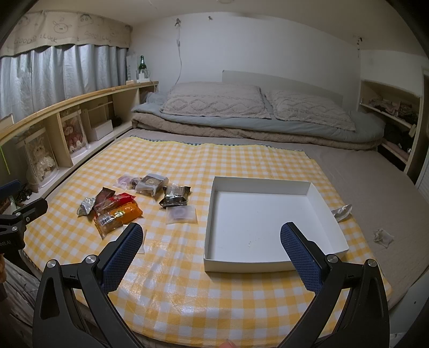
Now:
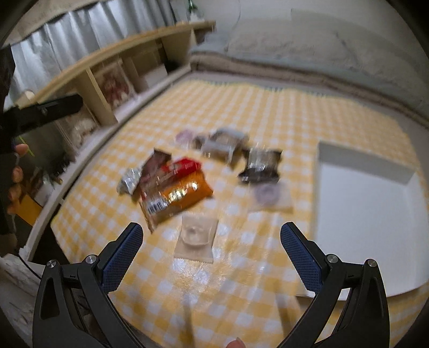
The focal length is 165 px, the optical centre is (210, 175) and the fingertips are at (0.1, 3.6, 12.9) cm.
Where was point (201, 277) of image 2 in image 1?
[137, 263]
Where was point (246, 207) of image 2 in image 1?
[164, 222]
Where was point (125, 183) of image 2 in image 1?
[84, 207]
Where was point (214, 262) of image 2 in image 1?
[145, 253]
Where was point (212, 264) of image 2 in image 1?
[144, 254]
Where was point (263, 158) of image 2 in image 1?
[176, 190]
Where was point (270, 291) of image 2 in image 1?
[185, 268]
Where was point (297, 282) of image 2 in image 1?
[204, 263]
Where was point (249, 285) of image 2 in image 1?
[170, 266]
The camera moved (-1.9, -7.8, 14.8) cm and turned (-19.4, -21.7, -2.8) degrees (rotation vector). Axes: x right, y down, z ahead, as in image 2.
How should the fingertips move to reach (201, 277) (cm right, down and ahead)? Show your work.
Match in image 1: (137, 263)
Lens distortion: large, but it has little effect on this depth
Corrected for the turn = (137, 263) rotated by (19.4, 21.7, 2.8) degrees = (206, 194)
Disparity in y = 194 - 277 = -83 px
Pixels from centre = 194 - 175 = 19 px
Depth = (focal length × move down - pixels from centre × move ahead) / disparity = (165 × (-7.8) - 19 × 14.8) / (-83) = (-1287 - 281.2) / (-83) = -1568.2 / (-83) = 18.9 cm
Right of the camera ≈ -1.2 cm
Down from the camera ≈ 13.5 cm
Offset = (right, down, depth) - fingertips = (-1.2, 13.5, 18.9) - (0.1, 3.6, 12.9) = (-1.3, 9.9, 6.0) cm
Is that point where the fingertips would close? no
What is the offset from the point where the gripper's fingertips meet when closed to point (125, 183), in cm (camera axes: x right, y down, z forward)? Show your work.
Match in image 1: (84, 207)
Lens distortion: too large to triangulate
Depth by eye ≈ 29.3 cm
Right of the camera ≈ -16.7 cm
Down from the camera ≈ 1.6 cm
Offset = (right, down, depth) - fingertips = (-16.7, 1.6, 29.3) - (0.1, 3.6, 12.9) = (-16.8, -2.0, 16.4) cm
Is that point where the fingertips would close? no
